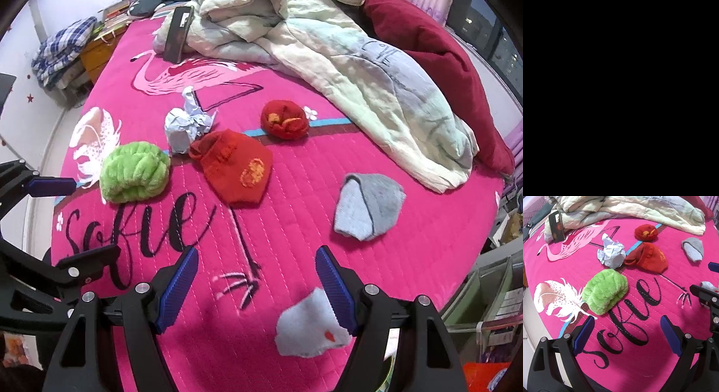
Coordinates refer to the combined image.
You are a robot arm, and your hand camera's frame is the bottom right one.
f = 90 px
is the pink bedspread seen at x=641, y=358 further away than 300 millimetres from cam No.
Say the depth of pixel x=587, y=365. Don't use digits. One hundred sixty-nine millimetres.
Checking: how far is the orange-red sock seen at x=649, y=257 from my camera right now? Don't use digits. One hundred seventy-seven millimetres.
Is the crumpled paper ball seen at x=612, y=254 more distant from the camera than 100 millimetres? Yes.
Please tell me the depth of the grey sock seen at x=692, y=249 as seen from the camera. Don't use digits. One hundred seventy-four millimetres.
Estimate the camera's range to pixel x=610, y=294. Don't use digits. One hundred fifty-eight millimetres.
